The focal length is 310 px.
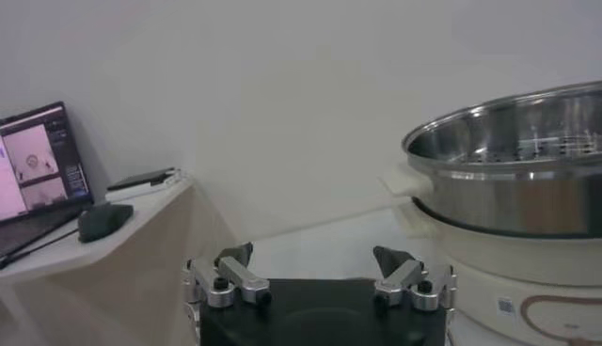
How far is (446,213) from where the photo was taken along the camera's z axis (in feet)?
1.132

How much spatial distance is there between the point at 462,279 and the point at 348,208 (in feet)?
1.264

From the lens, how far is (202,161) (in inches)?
29.20

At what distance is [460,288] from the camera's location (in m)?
0.378

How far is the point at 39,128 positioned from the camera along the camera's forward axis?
72.3 centimetres

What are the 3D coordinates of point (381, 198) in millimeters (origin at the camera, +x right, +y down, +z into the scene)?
(187, 58, 733)

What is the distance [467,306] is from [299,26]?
582 mm

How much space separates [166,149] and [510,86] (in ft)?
2.557

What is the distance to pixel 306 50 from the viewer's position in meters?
0.657

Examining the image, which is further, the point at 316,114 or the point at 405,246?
the point at 316,114

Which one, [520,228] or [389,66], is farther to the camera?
[389,66]

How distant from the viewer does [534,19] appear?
603 mm

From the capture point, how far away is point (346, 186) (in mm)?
731

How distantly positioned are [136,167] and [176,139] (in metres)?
0.131

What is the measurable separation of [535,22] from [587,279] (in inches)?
21.75

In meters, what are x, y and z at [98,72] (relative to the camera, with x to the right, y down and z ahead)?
(-0.469, -0.233, 0.703)

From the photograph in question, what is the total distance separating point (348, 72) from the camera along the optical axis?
0.664 m

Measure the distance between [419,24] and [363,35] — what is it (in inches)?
4.47

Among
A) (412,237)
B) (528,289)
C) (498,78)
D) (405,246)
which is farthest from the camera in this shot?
(498,78)

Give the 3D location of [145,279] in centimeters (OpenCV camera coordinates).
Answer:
(-43.6, 29.2, 85.2)

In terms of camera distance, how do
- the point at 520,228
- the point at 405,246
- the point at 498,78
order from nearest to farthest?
the point at 520,228, the point at 405,246, the point at 498,78

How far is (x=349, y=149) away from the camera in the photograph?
2.321 ft

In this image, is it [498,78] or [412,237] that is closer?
[412,237]
